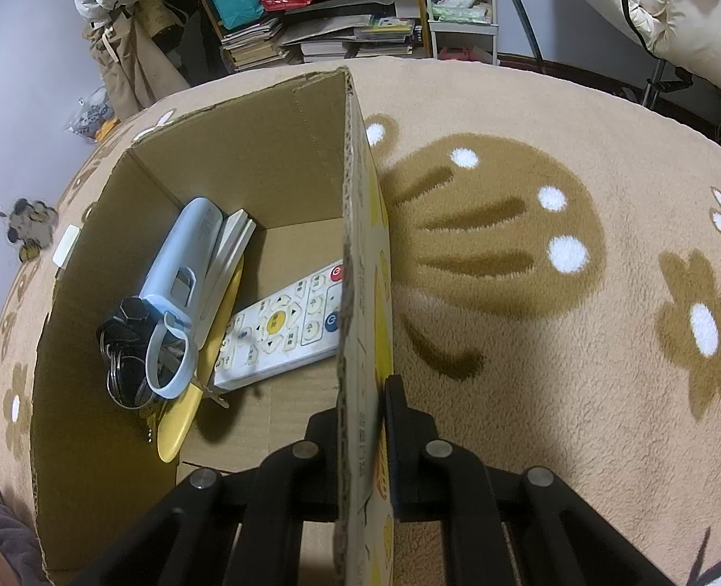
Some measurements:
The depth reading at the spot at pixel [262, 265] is 218 mm.
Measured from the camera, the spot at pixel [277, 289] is 206 mm away.
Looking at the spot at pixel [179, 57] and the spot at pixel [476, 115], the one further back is the spot at pixel [179, 57].
